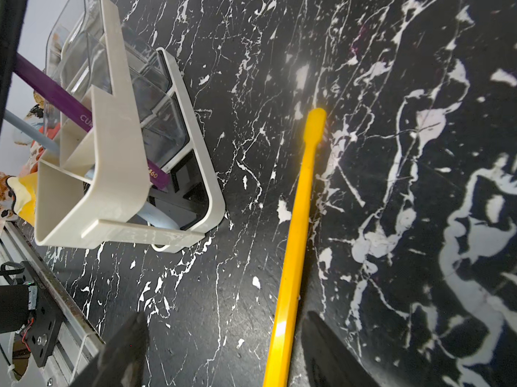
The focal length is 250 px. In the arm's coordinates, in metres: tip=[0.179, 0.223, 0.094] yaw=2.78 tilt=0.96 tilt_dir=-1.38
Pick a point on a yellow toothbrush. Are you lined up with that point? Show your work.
Yellow toothbrush: pixel (289, 291)
Spot straight below the gripper: (297, 303)
Gap right in the picture ≈ -0.004 m
Gap up in the picture ≈ 0.006 m
Picture right, in the arm's axes = (cos(yaw), sin(yaw)) = (cos(2.78), sin(2.78)) = (-0.935, 0.354)
Picture up, in the arm's axes = (-sin(yaw), cos(yaw)) = (-0.354, -0.935)
Move = gap right · picture right + gap up · picture up = -0.004 · (-0.935, 0.354) + 0.006 · (-0.354, -0.935) = (0.002, -0.007) m
Goal = tip + move = (0.179, 0.223) + (0.002, -0.007) = (0.181, 0.216) m
Length of the move = √(0.002² + (-0.007)²) = 0.007 m
Lined up (within 0.02 m)? 0.007 < 0.02, so yes
